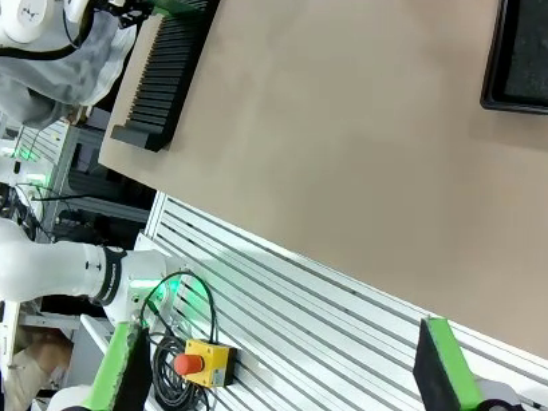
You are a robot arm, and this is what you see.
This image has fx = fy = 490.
- camera range to pixel (125, 209): 2116 millimetres
- pixel (472, 360) distance from the PCB at pixel (174, 4): 795 millimetres
- closest between the PCB at pixel (174, 4) and pixel (334, 121): Pixel (334, 121)
- depth reading for pixel (412, 308): 628 millimetres
